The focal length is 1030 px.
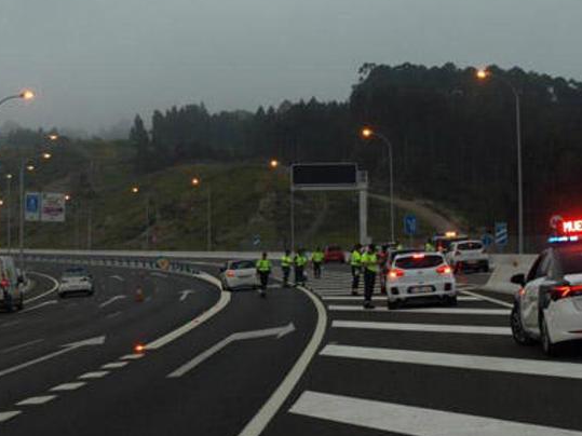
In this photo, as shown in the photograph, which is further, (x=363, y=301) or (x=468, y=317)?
(x=363, y=301)

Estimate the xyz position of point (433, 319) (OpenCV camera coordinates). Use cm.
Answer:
(293, 210, 2113)

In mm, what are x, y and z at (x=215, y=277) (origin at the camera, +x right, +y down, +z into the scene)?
(-4954, 3931, 67633)

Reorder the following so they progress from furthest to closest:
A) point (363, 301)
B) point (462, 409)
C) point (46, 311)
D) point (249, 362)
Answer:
point (46, 311)
point (363, 301)
point (249, 362)
point (462, 409)

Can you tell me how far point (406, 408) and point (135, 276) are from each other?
68439 mm

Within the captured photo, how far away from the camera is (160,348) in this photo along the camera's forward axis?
1795cm

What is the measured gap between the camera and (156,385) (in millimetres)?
12422

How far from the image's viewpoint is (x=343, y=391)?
11.2m

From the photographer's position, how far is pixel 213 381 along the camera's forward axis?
41.2 feet

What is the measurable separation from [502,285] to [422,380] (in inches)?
836

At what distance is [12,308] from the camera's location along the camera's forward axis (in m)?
38.7

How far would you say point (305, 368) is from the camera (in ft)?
44.2

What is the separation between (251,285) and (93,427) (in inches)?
1463

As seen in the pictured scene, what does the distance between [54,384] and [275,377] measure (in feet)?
9.44

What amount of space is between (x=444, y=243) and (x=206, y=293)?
552 inches

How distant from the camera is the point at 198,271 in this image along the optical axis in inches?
3070

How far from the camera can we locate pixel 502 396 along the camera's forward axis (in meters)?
10.3

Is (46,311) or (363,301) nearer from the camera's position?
(363,301)

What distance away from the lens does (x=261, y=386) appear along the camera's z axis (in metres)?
11.8

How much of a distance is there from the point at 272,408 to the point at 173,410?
1007mm

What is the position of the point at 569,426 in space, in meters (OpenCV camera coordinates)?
(2.30, 1.73, 8.50)

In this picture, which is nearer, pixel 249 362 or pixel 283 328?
pixel 249 362

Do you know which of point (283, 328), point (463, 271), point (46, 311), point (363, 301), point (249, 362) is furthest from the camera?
point (463, 271)
